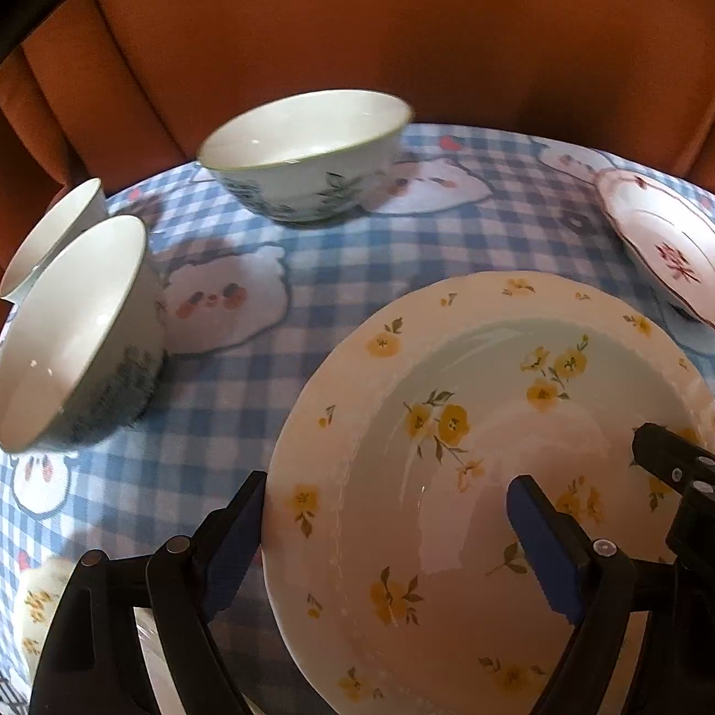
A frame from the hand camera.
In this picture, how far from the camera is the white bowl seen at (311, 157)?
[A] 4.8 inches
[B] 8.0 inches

[A] 4.8 inches

